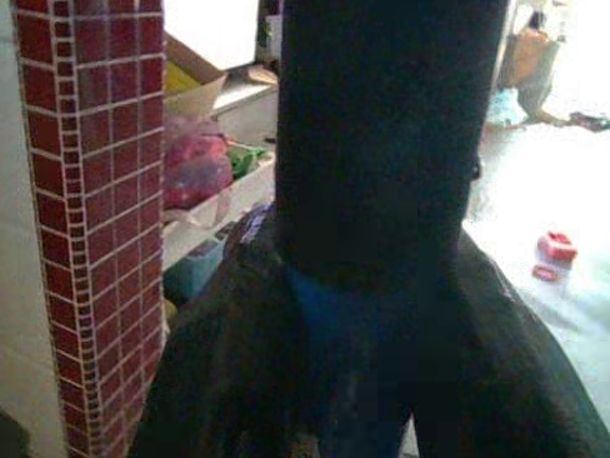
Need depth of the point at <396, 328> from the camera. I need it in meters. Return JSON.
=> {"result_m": 0.068}
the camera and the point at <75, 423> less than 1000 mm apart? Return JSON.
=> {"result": true}
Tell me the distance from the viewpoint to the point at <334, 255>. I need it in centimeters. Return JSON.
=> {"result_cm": 6.5}
